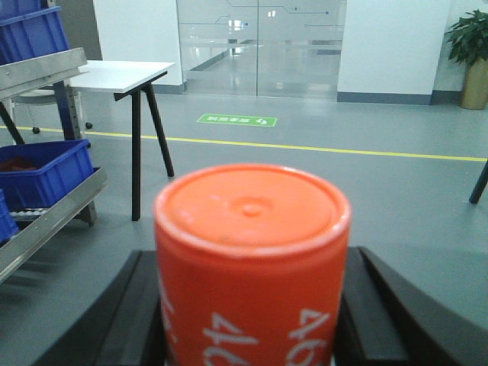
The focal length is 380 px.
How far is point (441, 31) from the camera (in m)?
3.751
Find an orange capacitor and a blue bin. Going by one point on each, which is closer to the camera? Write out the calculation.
Orange capacitor: at (253, 235), depth ~ 7.5 cm
Blue bin: at (33, 34), depth ~ 130.6 cm
Depths: 7.5 < 130.6
Closer to the camera: orange capacitor
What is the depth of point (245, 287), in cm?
7.2
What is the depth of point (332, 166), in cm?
266.0
